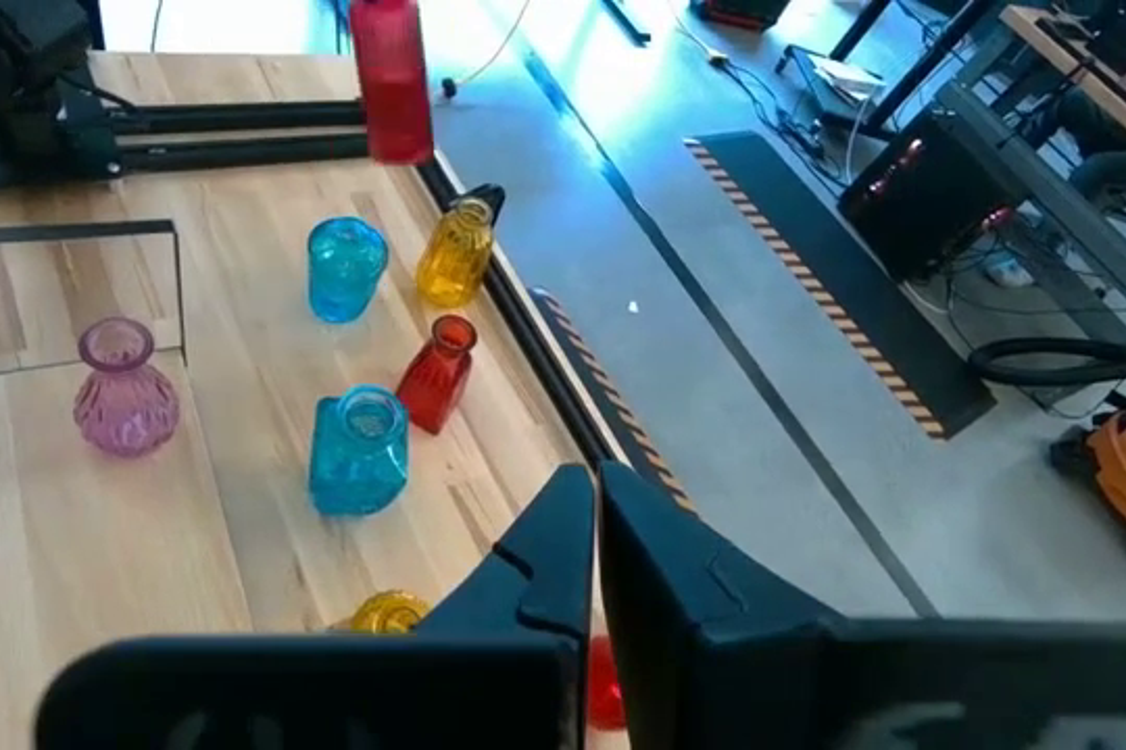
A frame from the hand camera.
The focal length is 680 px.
1. From where this photo was taken, how far away is the yellow vase near (449,271)?
A) 42.7 cm B) 66.0 cm
B
2. How far is the red vase near (436,376) from me, looking through this camera?
A) 56.1 cm B) 163.7 cm C) 279.6 cm D) 95.8 cm
A
3. Which would the camera see as farther away: the pink vase near (126,409) or the striped strip near (751,211)?
A) the striped strip B) the pink vase
A
4. In this image, is the red vase near (436,376) narrower than 6 cm?
A) No B) Yes
B
5. What length does the yellow vase near (449,271) have?
A) 20.3 cm B) 11.6 cm
B
